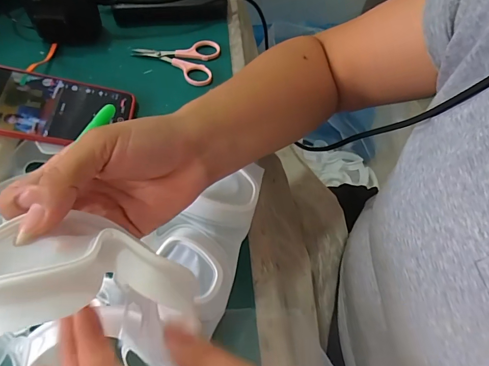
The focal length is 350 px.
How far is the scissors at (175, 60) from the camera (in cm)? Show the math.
Edges: (132, 55), (218, 44)
Physical span across the view ≈ 10.9 cm
Span in pixels = sqrt((218 - 132)^2 + (55 - 44)^2) = 87 px
Depth = focal length * physical span / span in pixels = 350 * 10.9 / 87 = 43.9 cm
